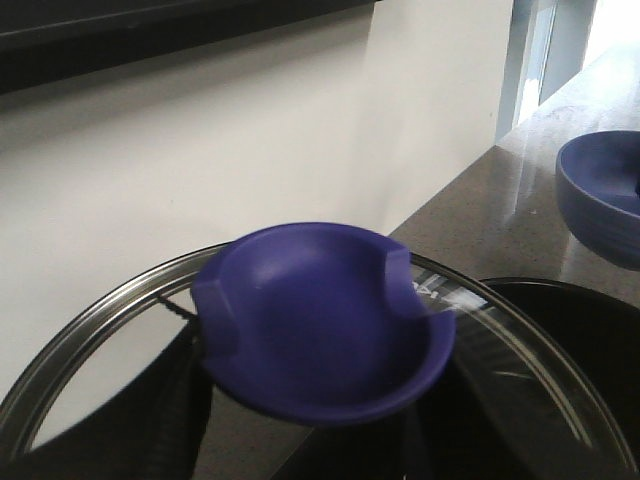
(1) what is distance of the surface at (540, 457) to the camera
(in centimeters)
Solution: 7
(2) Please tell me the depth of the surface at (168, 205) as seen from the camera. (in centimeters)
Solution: 34
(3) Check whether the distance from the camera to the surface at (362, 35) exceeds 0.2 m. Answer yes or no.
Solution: yes
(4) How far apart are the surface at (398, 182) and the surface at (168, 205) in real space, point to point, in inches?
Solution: 14
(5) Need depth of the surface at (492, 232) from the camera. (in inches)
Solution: 25
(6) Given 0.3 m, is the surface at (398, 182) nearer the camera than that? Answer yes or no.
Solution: no
